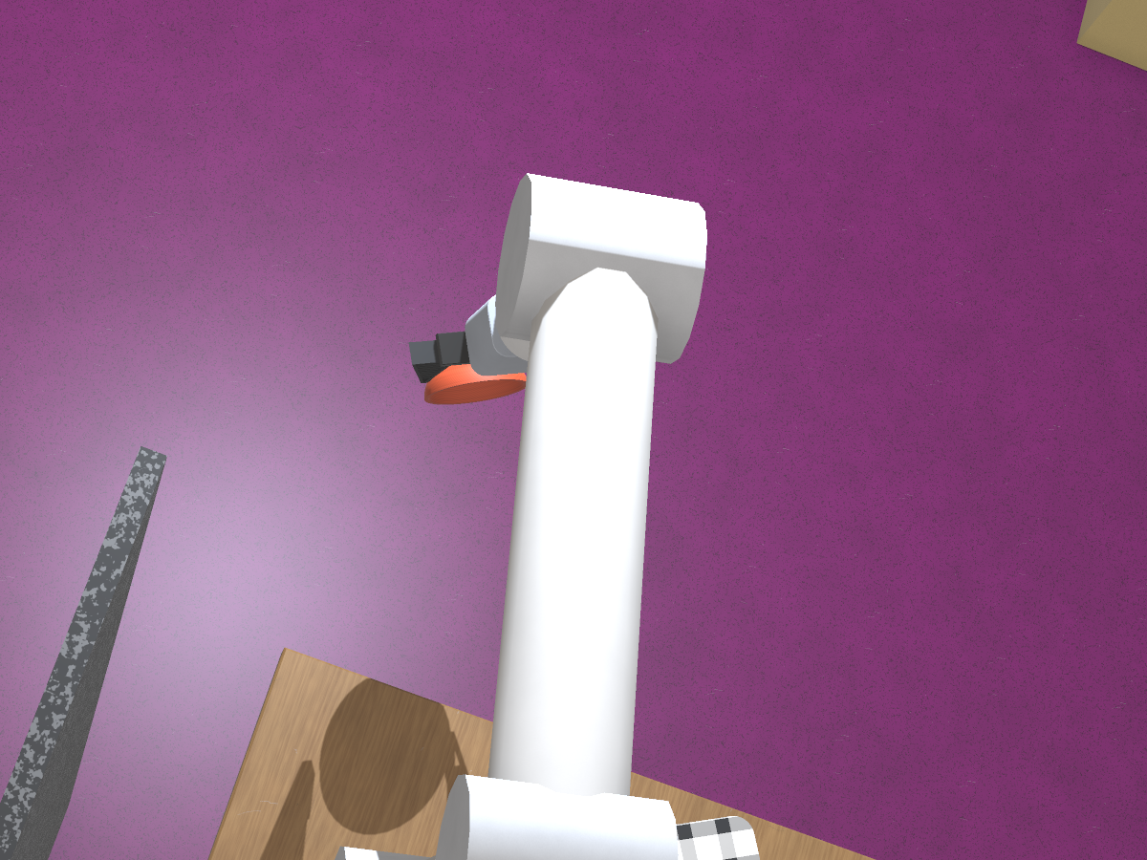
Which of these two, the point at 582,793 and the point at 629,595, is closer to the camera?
the point at 582,793

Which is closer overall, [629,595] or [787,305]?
[629,595]

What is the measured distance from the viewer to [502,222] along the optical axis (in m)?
3.32

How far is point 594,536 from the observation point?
5.393 feet

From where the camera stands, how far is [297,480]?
10.294 ft

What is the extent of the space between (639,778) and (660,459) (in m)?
1.03

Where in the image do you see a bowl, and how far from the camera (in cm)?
(470, 386), 214.1 cm

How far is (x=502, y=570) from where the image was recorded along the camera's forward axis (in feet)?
10.36

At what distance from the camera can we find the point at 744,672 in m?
3.18

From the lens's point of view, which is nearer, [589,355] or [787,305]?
[589,355]

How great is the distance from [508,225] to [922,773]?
1505 mm

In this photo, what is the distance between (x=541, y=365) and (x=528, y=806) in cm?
33.7

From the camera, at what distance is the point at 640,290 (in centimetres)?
177.7

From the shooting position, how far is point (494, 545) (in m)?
3.17

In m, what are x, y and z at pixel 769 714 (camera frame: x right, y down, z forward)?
(0.227, 0.328, 3.170)

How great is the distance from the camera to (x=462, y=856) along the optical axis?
1500mm

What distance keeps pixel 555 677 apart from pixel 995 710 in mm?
1744

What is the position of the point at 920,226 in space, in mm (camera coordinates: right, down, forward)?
(436, -255, 3451)
